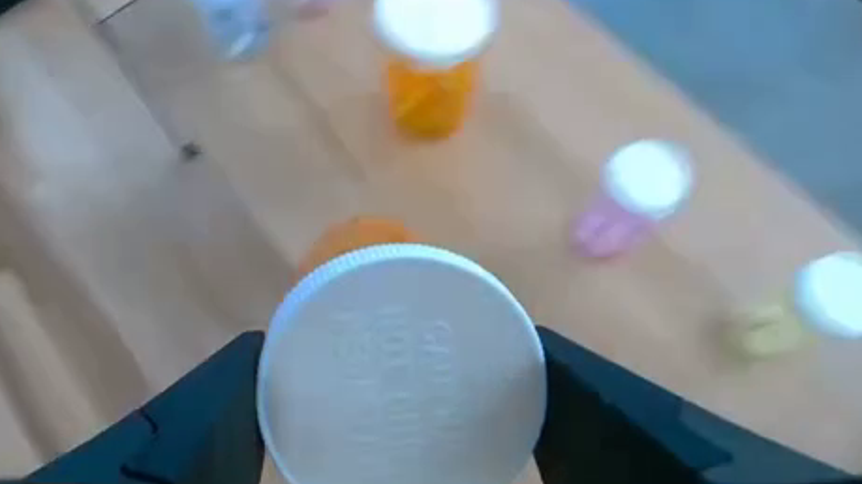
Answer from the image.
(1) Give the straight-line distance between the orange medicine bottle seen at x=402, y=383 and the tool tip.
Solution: 0.8 inches from the fingertips.
